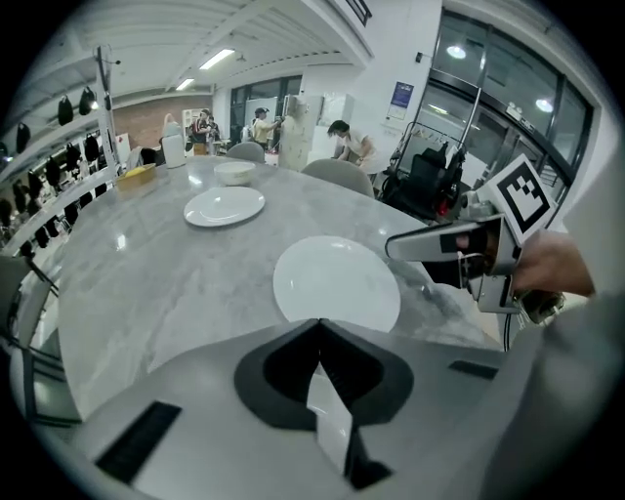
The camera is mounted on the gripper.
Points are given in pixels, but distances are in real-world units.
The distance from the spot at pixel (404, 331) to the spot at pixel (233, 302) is 19.3 centimeters.
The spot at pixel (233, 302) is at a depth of 13.6 centimeters.
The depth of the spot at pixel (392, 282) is 19.5 centimeters.
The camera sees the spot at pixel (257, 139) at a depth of 229.7 centimeters.
